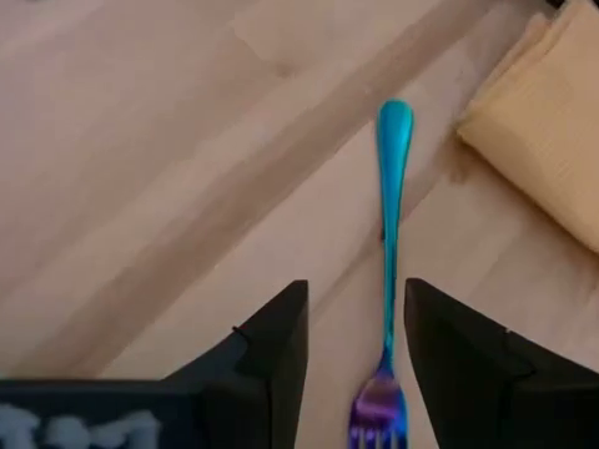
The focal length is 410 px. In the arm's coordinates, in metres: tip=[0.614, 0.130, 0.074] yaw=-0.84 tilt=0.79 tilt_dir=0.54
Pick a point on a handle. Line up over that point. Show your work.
Handle: at (396, 116)
Spot straight below the gripper: (312, 333)
Offset right in the image ≈ 0.042 m
Offset up in the image ≈ 0.111 m
Image right, in the arm's axes = (cos(yaw), sin(yaw)) = (cos(-0.84), sin(-0.84)) = (0.667, -0.745)
Image up, in the arm's axes = (-sin(yaw), cos(yaw)) = (0.745, 0.667)
Move = offset right × image right + offset up × image up = 0.042 × (0.667, -0.745) + 0.111 × (0.745, 0.667) = (0.111, 0.043) m
New position = tip + move = (0.614, 0.130) + (0.111, 0.043) = (0.725, 0.173) m
Distance to move = √(0.111² + 0.043²) = 0.119 m
Lined up to begin with (within 0.02 m)? 0.119 ≥ 0.02, so no
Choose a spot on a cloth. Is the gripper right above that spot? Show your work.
Cloth: at (587, 120)
Spot straight below the gripper: (312, 333)
Offset right in the image ≈ 0.137 m
Offset up in the image ≈ 0.107 m
Image right, in the arm's axes = (cos(yaw), sin(yaw)) = (cos(-0.84), sin(-0.84)) = (0.667, -0.745)
Image up, in the arm's axes = (-sin(yaw), cos(yaw)) = (0.745, 0.667)
Move = offset right × image right + offset up × image up = 0.137 × (0.667, -0.745) + 0.107 × (0.745, 0.667) = (0.171, -0.031) m
New position = tip + move = (0.614, 0.130) + (0.171, -0.031) = (0.785, 0.099) m
Distance to move = √(0.171² + (-0.031)²) = 0.174 m
Lined up (within 0.02 m)? 0.174 ≥ 0.02, so no
